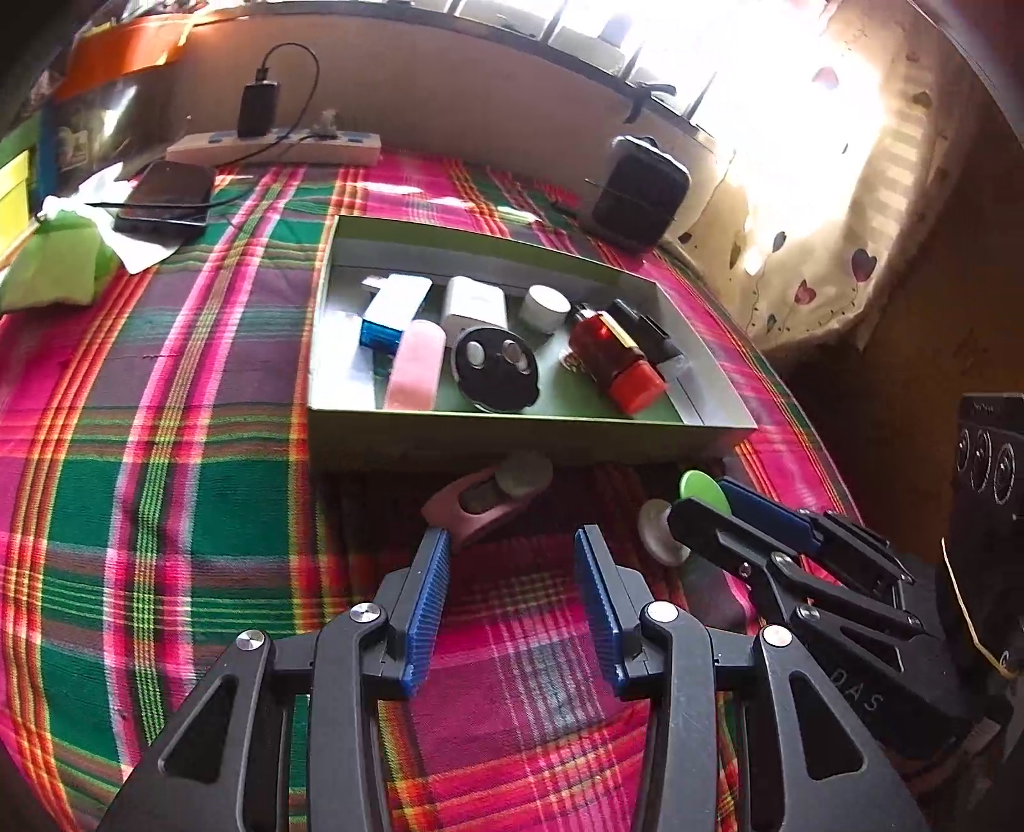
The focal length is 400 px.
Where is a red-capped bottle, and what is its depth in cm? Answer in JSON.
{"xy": [599, 342], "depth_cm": 20.9}
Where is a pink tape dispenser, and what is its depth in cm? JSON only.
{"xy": [481, 501], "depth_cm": 13.3}
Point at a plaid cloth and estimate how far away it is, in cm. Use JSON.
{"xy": [200, 336], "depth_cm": 14.2}
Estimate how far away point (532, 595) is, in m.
0.136
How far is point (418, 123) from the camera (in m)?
0.412
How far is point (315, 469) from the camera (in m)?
0.127
